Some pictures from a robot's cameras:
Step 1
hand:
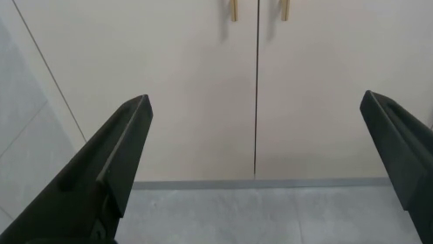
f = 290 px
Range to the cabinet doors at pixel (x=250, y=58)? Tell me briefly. Roughly 536 millimeters.
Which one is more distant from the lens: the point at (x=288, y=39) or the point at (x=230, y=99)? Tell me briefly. Farther: the point at (x=230, y=99)
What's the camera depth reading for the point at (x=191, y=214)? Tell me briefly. About 845 millimeters.
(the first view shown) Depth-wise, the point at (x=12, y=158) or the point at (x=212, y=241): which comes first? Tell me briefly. The point at (x=12, y=158) is closest.
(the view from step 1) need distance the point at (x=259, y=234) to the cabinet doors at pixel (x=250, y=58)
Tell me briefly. It comes to 498 millimeters.
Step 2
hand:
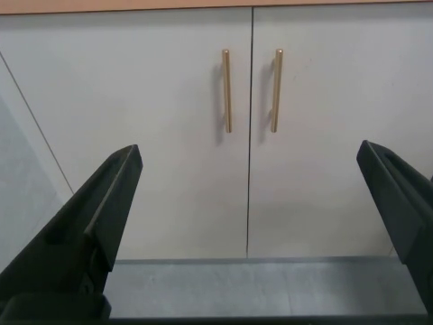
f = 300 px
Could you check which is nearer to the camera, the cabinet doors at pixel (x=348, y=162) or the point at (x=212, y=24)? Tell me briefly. The point at (x=212, y=24) is closest.
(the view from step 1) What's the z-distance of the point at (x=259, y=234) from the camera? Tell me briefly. Approximately 783 millimeters.
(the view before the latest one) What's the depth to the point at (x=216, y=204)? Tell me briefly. Estimated at 859 millimeters.
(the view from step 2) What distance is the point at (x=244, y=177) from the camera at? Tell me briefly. Around 649 millimeters.
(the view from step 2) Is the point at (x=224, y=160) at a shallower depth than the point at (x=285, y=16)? No
